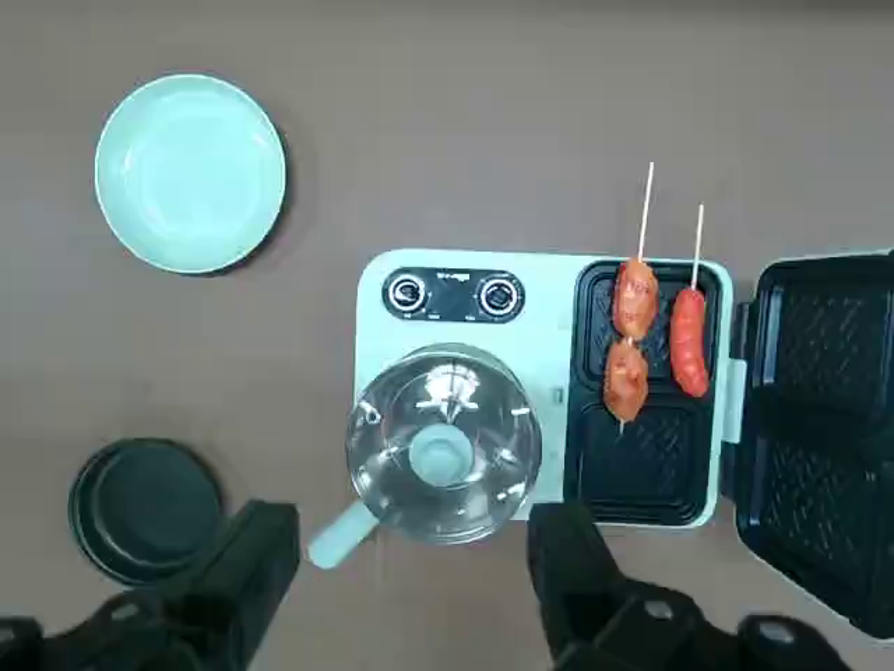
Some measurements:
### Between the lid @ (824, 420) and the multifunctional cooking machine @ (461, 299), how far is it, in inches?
About 12.1 inches, straight-line.

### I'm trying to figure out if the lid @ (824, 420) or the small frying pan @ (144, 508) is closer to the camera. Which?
That would be the lid.

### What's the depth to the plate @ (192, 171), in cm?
Looks like 55.8 centimeters.

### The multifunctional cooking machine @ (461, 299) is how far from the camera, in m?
Depth: 0.509 meters.

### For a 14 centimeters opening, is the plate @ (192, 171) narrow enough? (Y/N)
N.

